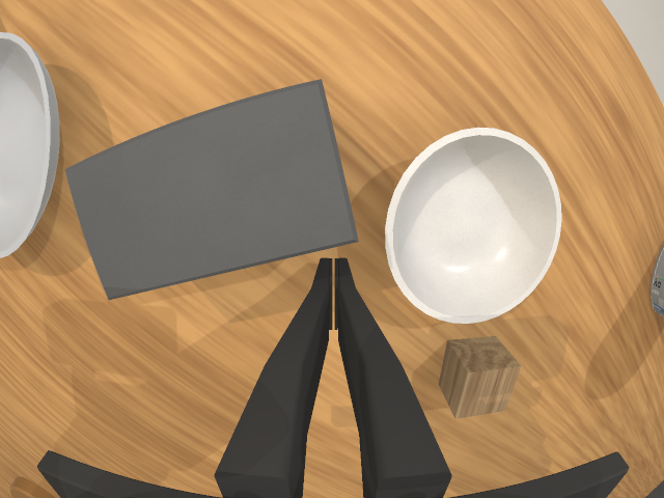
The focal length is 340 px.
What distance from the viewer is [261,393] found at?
0.209ft

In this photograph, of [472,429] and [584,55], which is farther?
[472,429]

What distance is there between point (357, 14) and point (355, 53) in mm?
19

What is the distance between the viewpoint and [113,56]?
12.3 centimetres

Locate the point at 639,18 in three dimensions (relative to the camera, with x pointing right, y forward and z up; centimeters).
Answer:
(102.2, 62.3, 76.7)

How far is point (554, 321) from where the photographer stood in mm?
175

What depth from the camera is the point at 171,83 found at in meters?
0.13

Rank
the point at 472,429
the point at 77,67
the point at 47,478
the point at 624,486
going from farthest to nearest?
the point at 624,486 > the point at 472,429 > the point at 77,67 > the point at 47,478

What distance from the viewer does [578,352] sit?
0.18 meters

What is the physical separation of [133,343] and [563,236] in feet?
0.81

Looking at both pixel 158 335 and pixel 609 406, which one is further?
pixel 609 406

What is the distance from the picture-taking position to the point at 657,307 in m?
0.17

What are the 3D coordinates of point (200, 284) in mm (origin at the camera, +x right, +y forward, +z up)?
(-63, 158, -17)

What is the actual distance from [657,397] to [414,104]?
1.249 feet

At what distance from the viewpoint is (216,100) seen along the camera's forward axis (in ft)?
0.44

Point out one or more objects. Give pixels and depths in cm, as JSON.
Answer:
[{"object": "block", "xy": [477, 376], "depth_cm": 14.5}, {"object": "bowl", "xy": [473, 225], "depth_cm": 15.1}]

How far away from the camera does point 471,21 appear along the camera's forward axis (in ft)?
0.42

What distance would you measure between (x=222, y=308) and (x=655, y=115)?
28.7cm
